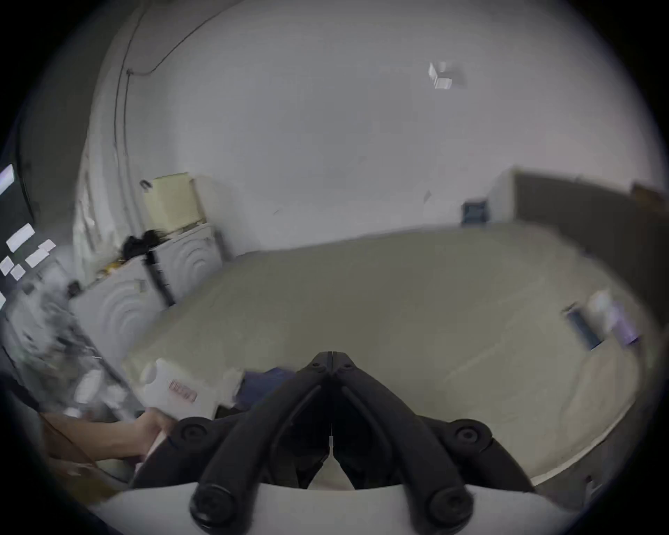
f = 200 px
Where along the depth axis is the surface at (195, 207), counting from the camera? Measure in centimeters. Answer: 135.5
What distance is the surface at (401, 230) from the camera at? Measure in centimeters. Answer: 112.1
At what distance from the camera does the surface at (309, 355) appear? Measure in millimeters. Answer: 413
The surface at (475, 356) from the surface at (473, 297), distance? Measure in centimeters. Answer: 19.0
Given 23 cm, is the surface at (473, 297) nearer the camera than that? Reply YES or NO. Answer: NO
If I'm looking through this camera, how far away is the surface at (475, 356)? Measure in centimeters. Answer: 29.1
